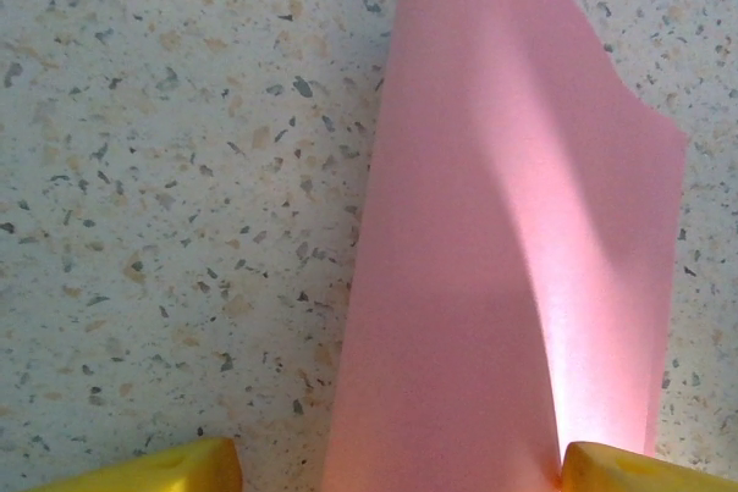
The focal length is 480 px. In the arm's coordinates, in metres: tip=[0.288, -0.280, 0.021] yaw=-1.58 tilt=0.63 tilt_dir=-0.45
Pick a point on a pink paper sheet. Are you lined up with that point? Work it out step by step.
Pink paper sheet: at (511, 298)
Going straight down, the gripper lands at: (396, 465)
Gap right in the picture: about 0.025 m
Gap up in the picture: about 0.034 m
Picture right, in the arm's axes = (cos(yaw), sin(yaw)) = (cos(-1.58), sin(-1.58)) = (-0.009, -1.000)
Picture up, in the arm's axes = (-sin(yaw), cos(yaw)) = (1.000, -0.009)
Move = gap right * picture right + gap up * picture up = 0.025 * (-0.009, -1.000) + 0.034 * (1.000, -0.009) = (0.034, -0.025) m
Target = tip + move = (0.288, -0.280) + (0.034, -0.025) = (0.322, -0.305) m
Distance to move = sqrt(0.034^2 + (-0.025)^2) = 0.042 m
Lined up (within 0.02 m)? 0.042 >= 0.02, so no
